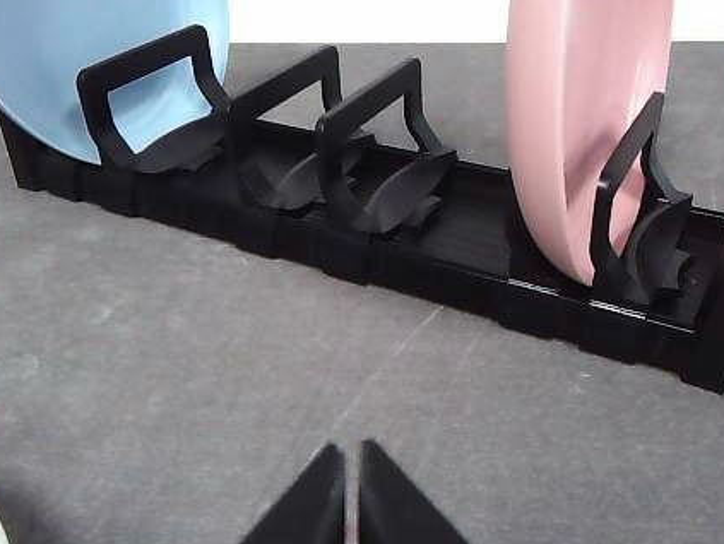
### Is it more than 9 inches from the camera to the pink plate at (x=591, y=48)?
yep

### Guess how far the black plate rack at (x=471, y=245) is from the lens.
16 inches

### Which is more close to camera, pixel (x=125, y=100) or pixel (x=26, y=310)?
pixel (x=26, y=310)

